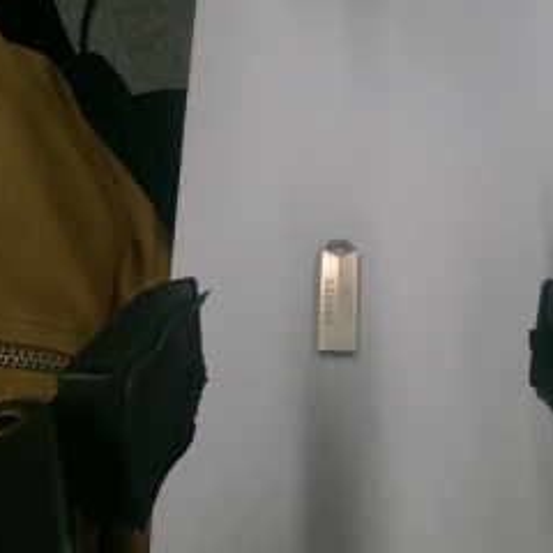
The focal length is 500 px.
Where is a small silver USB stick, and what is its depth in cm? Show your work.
Position in the image: (337, 298)
Endpoints: (337, 240), (337, 351)
Apparent size = 351 − 240 = 111 px
Physical size ≈ 3.8 cm
Distance from the camera = focal length × physical size / apparent size = 500 × 3.8 / 111 = 17.1 cm
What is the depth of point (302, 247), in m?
0.173
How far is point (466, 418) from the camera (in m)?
0.158
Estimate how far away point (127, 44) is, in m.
0.918
